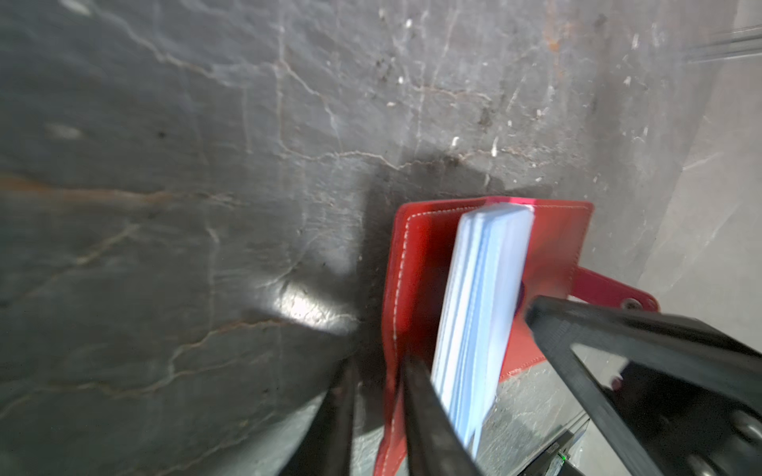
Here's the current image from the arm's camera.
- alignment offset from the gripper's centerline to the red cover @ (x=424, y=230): Right: 1.6 centimetres, then up: 4.6 centimetres.
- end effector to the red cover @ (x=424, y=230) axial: 1.9 centimetres.
